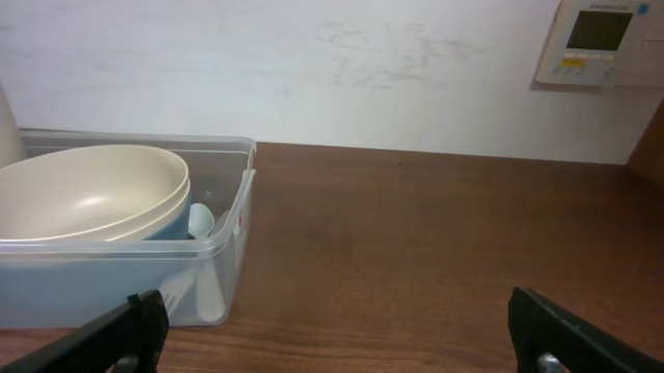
* **farther from viewpoint the pale utensil at (205, 280) vs the wall control panel at (600, 41):** wall control panel
* **how much farther the point at (375, 101) is than the point at (252, 330) (inches):** 12.1
* **d(the pale utensil at (205, 280), the wall control panel at (600, 41)) (inches):** 25.5
* **the point at (165, 65) depth from viewpoint (inches):** 22.3
* **camera depth of the point at (368, 57) (inches):** 21.8
* **distance the point at (252, 330) to the point at (375, 101) (inches):** 17.1
* **the point at (343, 124) range from camera (inches):** 24.1
